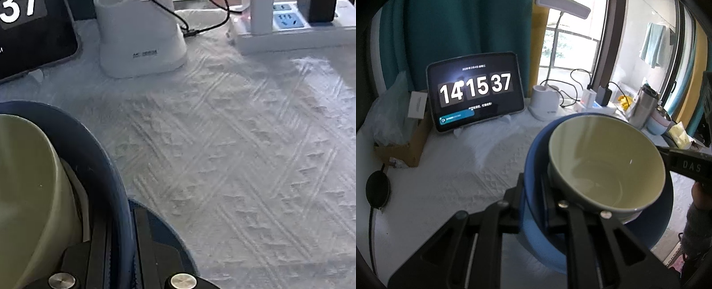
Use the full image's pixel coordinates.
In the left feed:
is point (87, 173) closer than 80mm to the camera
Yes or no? no
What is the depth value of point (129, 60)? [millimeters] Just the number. 363
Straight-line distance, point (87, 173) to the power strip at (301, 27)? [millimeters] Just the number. 330
